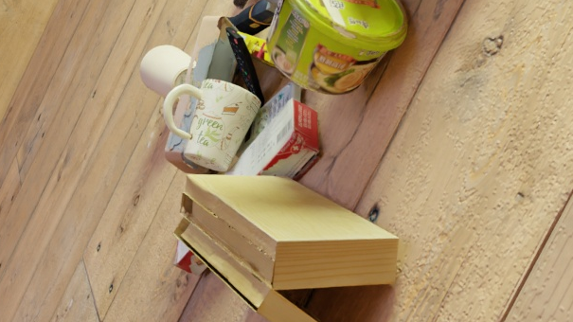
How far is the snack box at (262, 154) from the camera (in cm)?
107.1
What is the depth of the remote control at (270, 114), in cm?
111.1
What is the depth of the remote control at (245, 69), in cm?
114.6
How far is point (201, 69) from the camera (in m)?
1.18
